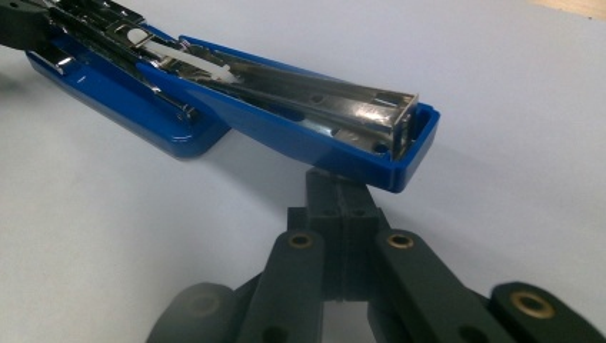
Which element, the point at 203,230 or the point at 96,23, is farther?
the point at 96,23

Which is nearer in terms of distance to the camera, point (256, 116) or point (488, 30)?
point (256, 116)

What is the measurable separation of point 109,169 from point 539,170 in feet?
0.60

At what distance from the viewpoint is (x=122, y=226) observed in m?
0.12

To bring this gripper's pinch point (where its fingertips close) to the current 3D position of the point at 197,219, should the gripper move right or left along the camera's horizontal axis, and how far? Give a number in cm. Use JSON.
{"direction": "left", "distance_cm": 4.9}

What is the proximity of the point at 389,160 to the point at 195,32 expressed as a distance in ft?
0.54

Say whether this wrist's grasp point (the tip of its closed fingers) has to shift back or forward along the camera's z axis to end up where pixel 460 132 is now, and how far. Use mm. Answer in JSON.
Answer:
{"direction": "forward", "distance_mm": 28}

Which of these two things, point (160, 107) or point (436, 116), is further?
point (160, 107)

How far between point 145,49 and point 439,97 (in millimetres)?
137

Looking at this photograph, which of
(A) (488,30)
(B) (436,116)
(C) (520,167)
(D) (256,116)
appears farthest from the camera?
(A) (488,30)

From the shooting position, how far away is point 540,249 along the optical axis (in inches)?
4.32

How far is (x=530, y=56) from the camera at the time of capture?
0.17 m

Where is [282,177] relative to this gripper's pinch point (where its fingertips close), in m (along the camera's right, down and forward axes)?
(-0.017, -0.004, 0.016)

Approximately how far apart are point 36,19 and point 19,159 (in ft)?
0.22

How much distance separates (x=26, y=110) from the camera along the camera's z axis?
154 millimetres

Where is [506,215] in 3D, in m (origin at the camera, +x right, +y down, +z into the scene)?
(0.078, 0.017, 0.118)

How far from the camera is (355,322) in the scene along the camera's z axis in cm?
9.5

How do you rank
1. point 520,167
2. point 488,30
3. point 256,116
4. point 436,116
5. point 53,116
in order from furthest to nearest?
point 488,30, point 53,116, point 520,167, point 256,116, point 436,116

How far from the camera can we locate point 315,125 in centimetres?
8.2

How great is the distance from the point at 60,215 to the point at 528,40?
249 millimetres

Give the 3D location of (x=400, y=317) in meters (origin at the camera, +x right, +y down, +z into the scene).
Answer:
(0.019, 0.029, 0.060)

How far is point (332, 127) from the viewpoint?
0.08 m

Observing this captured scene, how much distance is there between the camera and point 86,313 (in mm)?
101

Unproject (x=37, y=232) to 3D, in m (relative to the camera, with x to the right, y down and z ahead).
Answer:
(-0.101, 0.023, 0.117)

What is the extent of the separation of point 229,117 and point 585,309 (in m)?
0.13

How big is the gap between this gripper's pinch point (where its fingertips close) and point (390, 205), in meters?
0.03

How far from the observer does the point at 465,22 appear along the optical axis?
189 mm
